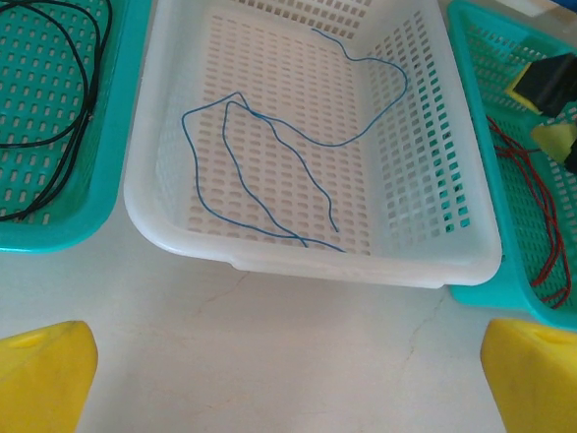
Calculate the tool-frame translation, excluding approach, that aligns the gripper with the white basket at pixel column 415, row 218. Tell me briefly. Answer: Shift 11.5 cm right and 9.4 cm down.
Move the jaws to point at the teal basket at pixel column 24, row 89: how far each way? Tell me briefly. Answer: It needs 21.0 cm left and 1.7 cm up.
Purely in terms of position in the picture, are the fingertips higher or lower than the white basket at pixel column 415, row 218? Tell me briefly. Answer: The fingertips are lower in the picture.
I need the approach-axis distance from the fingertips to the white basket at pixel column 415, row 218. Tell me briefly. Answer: 23.1 cm in the pointing direction.
